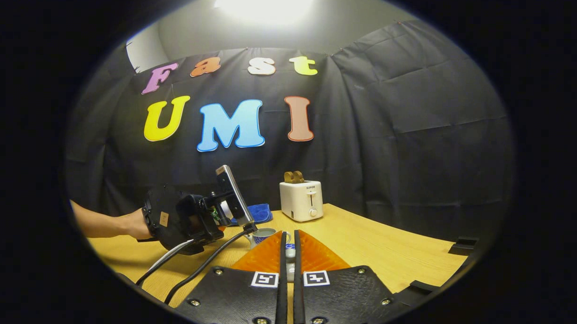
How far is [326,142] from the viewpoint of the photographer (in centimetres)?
84.9

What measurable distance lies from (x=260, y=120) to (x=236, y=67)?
589 millimetres

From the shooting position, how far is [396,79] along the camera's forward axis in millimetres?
493

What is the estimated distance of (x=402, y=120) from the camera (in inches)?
19.88

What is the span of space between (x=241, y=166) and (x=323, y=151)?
46.4 centimetres

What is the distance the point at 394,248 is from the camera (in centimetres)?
20.6

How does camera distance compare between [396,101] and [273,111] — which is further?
[273,111]

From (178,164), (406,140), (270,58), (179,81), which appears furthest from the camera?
(270,58)

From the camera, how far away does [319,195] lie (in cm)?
54.3

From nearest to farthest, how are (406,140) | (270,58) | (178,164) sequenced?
(406,140)
(178,164)
(270,58)

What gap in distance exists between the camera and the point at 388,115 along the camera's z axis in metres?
0.58

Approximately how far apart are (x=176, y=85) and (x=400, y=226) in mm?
1610

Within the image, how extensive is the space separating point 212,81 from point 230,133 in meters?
0.51

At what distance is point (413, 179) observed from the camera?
44.5 cm

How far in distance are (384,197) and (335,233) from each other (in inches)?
14.18

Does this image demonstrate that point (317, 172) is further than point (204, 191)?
Yes

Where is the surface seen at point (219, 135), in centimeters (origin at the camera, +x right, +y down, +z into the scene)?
(-36.2, -16.0, 72.8)

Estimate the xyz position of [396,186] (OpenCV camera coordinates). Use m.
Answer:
(0.463, 0.113, 0.518)

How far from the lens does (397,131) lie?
1.752 feet

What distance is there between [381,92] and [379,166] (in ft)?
1.46

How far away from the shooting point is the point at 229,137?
29.03 inches

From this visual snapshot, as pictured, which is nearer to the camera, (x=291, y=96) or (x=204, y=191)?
(x=204, y=191)

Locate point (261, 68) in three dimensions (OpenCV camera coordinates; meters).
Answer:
(-0.195, -0.783, 0.900)
